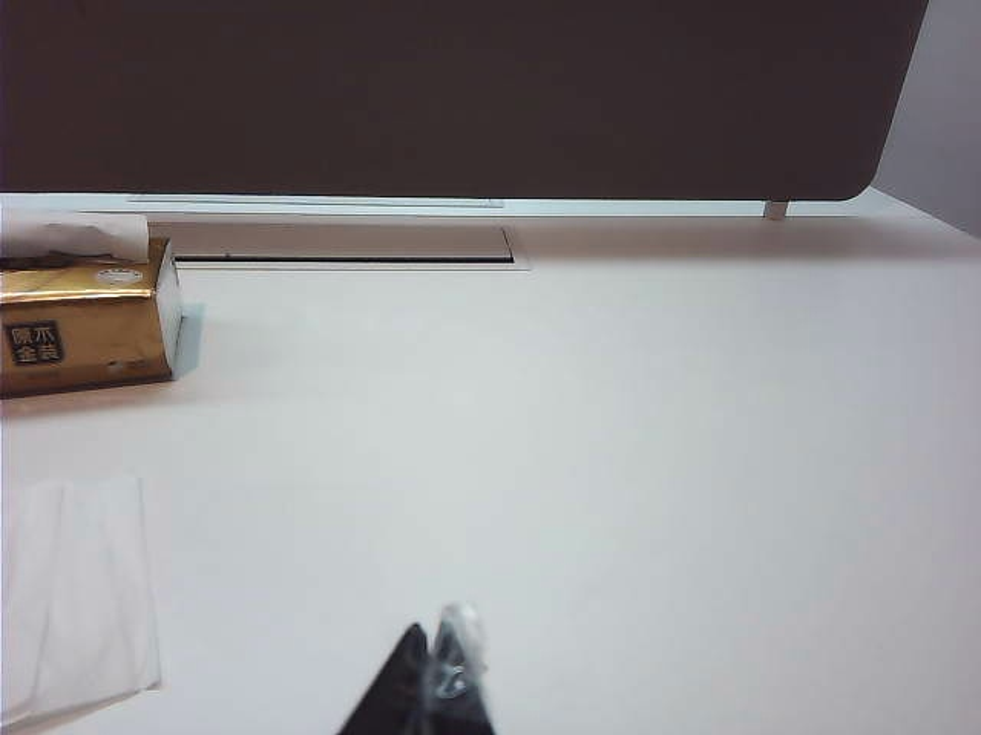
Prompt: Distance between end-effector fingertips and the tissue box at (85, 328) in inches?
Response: 15.2 inches

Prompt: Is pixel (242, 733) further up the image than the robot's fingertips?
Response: no

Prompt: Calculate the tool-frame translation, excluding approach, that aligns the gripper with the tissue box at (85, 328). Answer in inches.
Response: left 9.2 inches / down 4.3 inches

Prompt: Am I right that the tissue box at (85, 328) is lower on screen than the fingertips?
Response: no

